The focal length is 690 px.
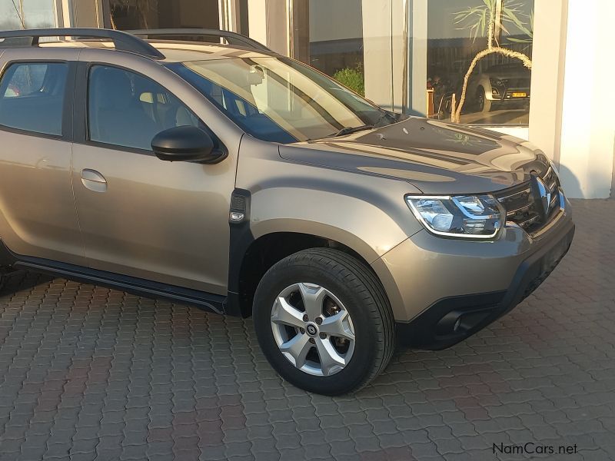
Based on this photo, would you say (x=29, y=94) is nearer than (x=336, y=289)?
No

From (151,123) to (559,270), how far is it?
3477 mm

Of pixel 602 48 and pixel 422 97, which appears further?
pixel 422 97

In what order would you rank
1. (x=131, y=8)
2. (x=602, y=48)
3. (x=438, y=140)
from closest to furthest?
1. (x=438, y=140)
2. (x=602, y=48)
3. (x=131, y=8)

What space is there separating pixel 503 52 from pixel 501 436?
684 cm

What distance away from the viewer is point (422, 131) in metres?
4.29

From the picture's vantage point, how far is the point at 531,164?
388 cm

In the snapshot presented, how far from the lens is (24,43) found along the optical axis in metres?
4.75

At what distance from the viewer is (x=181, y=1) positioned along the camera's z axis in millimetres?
13156

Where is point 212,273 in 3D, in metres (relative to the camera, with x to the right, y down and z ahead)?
(-0.53, 0.24, 3.84)

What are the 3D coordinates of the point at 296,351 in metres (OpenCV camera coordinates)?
(-0.06, 0.64, 3.65)

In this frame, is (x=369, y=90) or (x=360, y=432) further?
(x=369, y=90)

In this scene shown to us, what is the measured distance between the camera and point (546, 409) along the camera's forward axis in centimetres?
348

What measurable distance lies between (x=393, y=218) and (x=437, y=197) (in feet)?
0.75

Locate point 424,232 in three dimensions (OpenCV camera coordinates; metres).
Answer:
(0.54, 0.01, 3.21)

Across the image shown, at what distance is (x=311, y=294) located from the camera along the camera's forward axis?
11.4 ft

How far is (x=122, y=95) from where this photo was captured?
4121 mm

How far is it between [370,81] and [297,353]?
6758 mm

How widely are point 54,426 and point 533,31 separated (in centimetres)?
728

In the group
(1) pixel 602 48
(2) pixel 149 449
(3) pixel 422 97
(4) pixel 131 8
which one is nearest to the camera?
(2) pixel 149 449

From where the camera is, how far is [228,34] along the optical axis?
536cm

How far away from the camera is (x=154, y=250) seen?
3975 millimetres

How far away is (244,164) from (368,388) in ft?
4.55
